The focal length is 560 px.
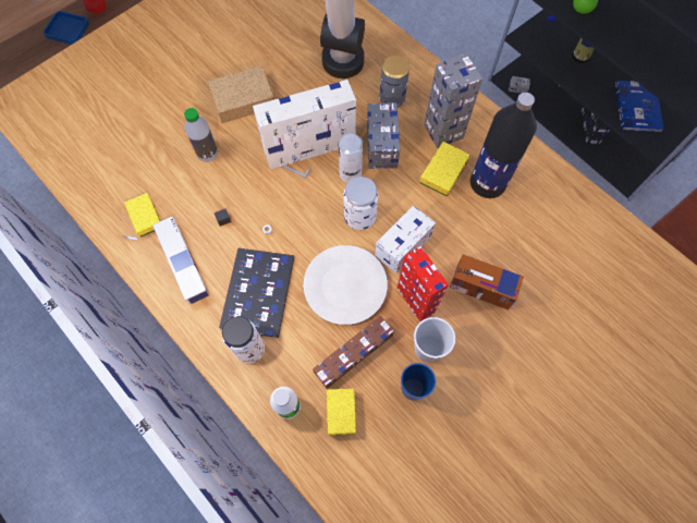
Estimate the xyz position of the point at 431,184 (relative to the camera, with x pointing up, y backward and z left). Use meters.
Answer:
(0.180, -1.324, -0.196)

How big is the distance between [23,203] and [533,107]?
7.030ft

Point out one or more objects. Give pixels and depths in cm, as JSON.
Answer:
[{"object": "sponge", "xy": [444, 169], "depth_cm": 132.6}, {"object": "can", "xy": [350, 157], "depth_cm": 123.9}, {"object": "box", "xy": [404, 238], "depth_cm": 121.3}]

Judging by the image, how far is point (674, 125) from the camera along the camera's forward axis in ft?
6.869

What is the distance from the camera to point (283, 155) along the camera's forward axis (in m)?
1.326

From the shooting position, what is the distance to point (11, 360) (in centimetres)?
202.2

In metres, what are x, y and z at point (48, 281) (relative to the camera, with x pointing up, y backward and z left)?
(-0.043, -1.207, 0.643)

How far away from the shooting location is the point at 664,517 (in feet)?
3.530

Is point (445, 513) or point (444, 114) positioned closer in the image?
point (445, 513)

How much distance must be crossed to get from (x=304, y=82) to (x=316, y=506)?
1.008 meters

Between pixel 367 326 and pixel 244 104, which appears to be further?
pixel 244 104

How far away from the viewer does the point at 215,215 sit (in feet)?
4.220

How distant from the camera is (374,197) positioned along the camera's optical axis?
3.908ft

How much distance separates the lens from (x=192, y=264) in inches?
48.33

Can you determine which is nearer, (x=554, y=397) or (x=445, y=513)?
(x=445, y=513)

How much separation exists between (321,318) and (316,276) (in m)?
0.096

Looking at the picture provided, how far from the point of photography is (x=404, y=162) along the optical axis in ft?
4.492

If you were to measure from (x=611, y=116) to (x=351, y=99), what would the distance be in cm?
133.3
